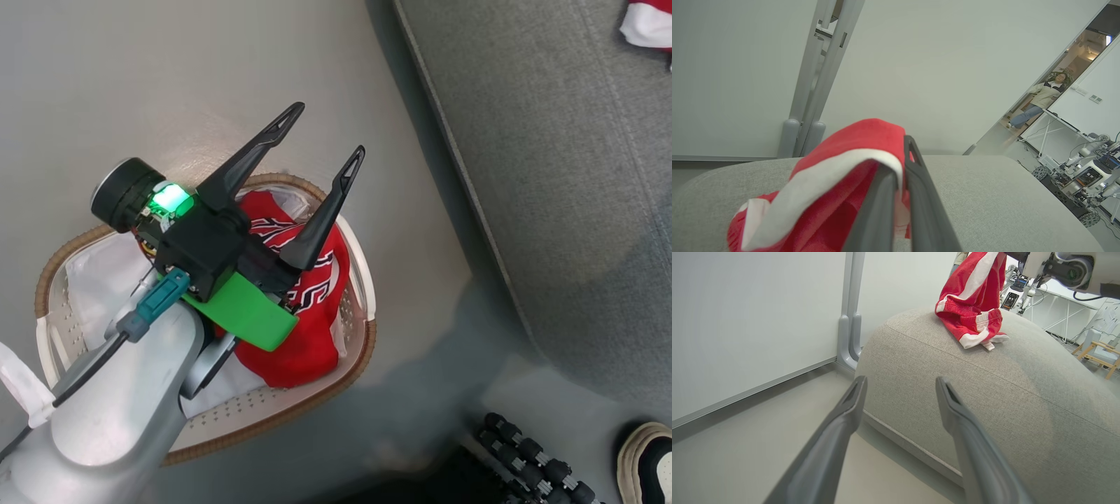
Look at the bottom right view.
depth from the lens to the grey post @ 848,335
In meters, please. I'd say 0.627 m.
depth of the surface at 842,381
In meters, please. I'd say 0.660 m.
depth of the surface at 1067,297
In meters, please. I'd say 2.728 m.
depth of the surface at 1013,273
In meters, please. I'd say 1.969 m.
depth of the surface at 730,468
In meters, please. I'd say 0.338 m.
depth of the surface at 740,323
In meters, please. I'd say 0.342 m.
